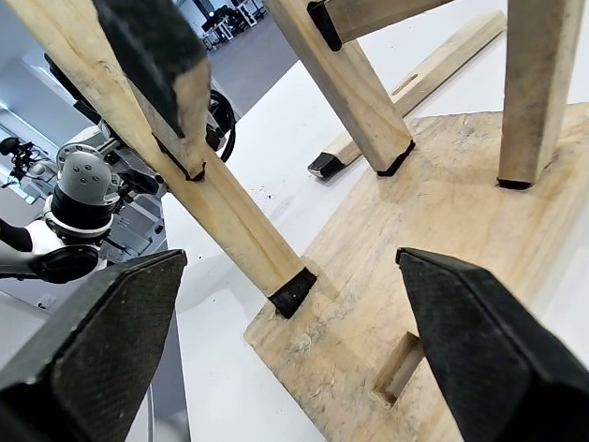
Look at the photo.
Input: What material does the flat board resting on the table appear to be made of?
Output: Light-coloured wood
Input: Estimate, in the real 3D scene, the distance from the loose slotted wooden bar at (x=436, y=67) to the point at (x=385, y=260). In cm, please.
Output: 22.0 cm.
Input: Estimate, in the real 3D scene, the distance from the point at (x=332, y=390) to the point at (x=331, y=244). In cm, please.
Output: 11.0 cm.
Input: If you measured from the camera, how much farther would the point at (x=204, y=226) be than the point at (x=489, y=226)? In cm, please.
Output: 2.5 cm.
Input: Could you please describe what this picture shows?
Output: A gripper's two dark fingers are positioned over a partly assembled wooden structure on a white table, with a robotic arm visible in the background on the left.
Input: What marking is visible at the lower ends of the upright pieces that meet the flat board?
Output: The lower ends are marked with black bands.
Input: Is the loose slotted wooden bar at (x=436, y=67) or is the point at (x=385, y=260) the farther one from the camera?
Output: The loose slotted wooden bar at (x=436, y=67).
